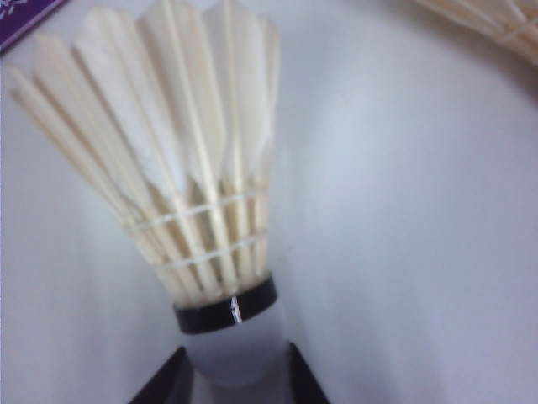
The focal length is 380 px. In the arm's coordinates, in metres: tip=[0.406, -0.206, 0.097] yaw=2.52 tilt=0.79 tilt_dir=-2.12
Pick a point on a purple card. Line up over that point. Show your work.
Purple card: pixel (21, 16)
Spot straight below the gripper: (238, 356)
Offset right in the image ≈ -0.083 m
Offset up in the image ≈ 0.108 m
Image right, in the arm's axes = (cos(yaw), sin(yaw)) = (cos(2.52), sin(2.52)) = (-0.813, 0.582)
Image up, in the arm's axes = (-sin(yaw), cos(yaw)) = (-0.582, -0.813)
Move = offset right · image right + offset up · image up = -0.083 · (-0.813, 0.582) + 0.108 · (-0.582, -0.813) = (0.005, -0.136) m
New position = tip + move = (0.406, -0.206) + (0.005, -0.136) = (0.411, -0.342) m
Distance to move = √(0.005² + (-0.136)²) = 0.136 m
Lined up already (within 0.02 m)? 0.136 ≥ 0.02, so no
